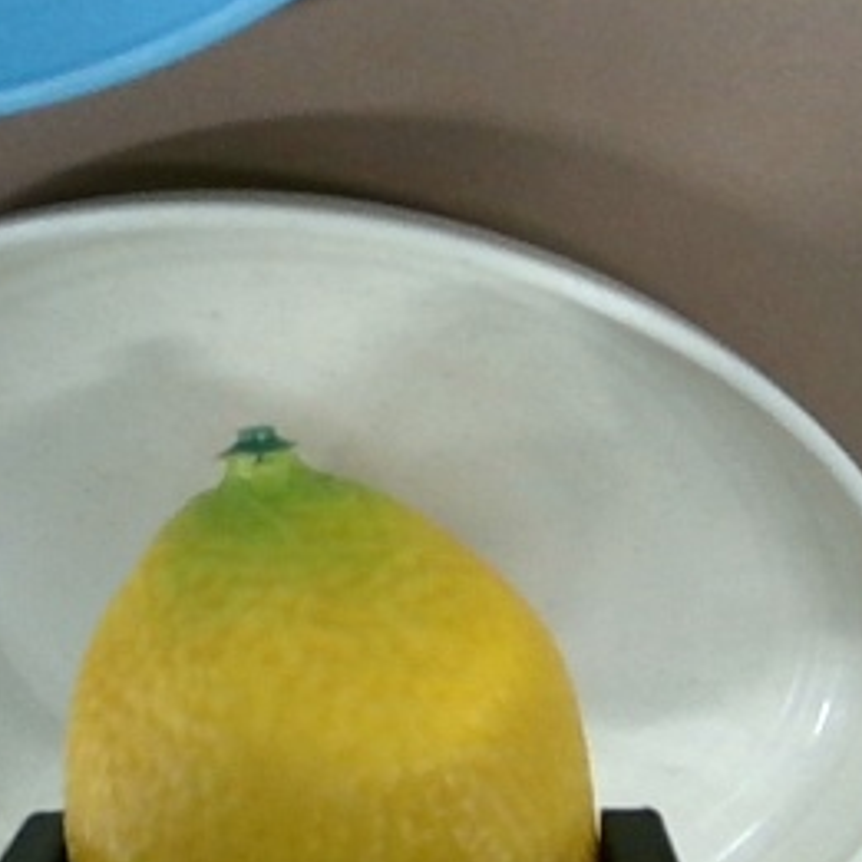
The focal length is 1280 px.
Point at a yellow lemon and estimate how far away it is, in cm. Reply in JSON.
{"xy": [331, 833], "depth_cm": 11.6}
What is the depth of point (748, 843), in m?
0.216
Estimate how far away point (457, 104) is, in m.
0.157
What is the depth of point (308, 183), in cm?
16.3
